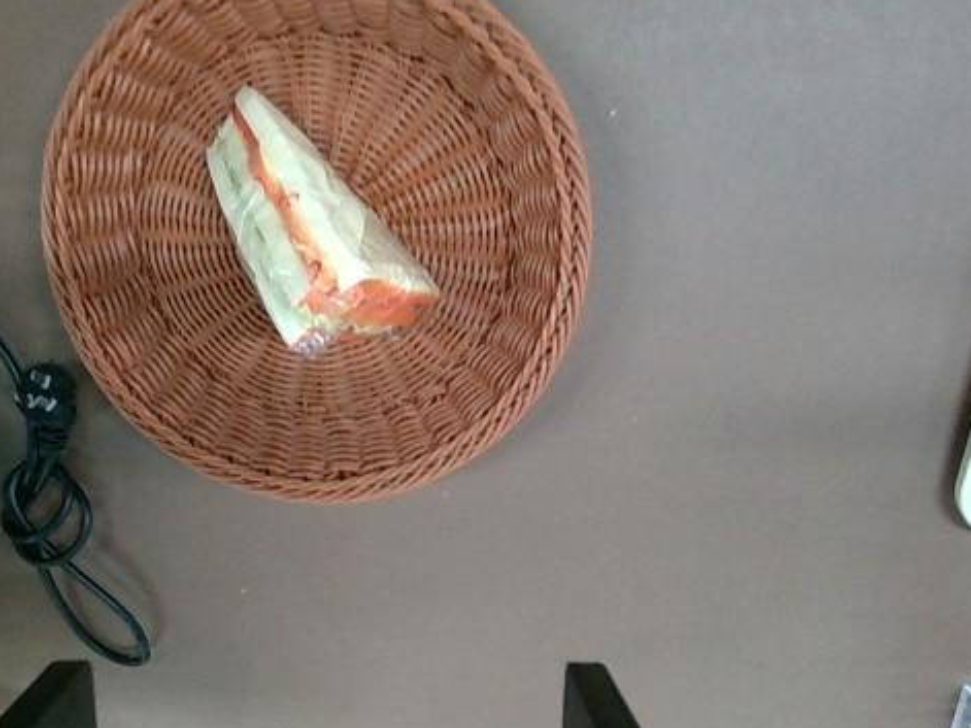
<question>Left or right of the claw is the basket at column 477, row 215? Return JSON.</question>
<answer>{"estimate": "right"}</answer>
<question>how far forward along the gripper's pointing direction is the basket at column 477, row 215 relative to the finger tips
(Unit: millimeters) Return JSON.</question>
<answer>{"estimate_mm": 309}</answer>
